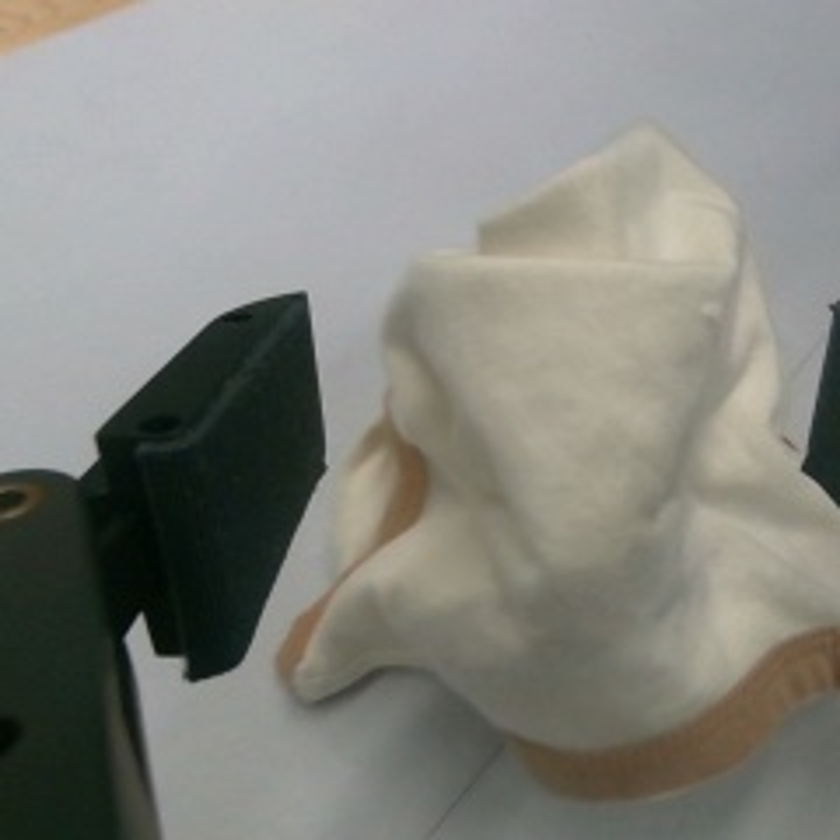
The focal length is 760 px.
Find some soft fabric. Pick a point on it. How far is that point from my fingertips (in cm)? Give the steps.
Where the fingertips would meet: at (551, 387), depth ≈ 10.8 cm
Soft fabric: at (607, 565), depth ≈ 11.6 cm
Ahead = object depth − fingertip depth = 11.6 − 10.8 = 0.8 cm
Right of the fingertips ≈ 0.9 cm
Down from the fingertips ≈ 2.7 cm
Distance = √(ahead² + right² + down²) = √(0.8² + 0.9² + 2.7²) = 3.0 cm
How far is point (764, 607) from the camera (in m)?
0.143
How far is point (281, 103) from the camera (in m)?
0.282
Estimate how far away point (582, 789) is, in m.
0.132
